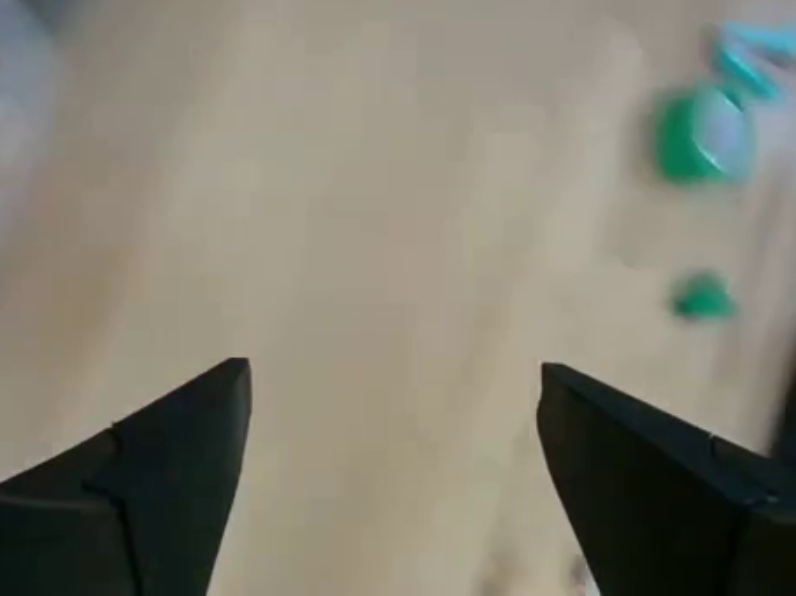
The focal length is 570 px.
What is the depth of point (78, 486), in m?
0.060
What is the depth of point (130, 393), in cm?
23.7
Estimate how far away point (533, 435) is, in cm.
32.8
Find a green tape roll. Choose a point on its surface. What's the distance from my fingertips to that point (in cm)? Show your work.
Where the fingertips would meet: pixel (391, 385), depth ≈ 11.0 cm
Green tape roll: pixel (705, 130), depth ≈ 34.4 cm
Forward = object depth − fingertip depth = 34.4 − 11.0 = 23.4 cm
Right of the fingertips ≈ 21.5 cm
Down from the fingertips ≈ -11.4 cm
Total distance = √(forward² + right² + down²) = √(23.4² + 21.5² + (-11.4)²) = 33.8 cm
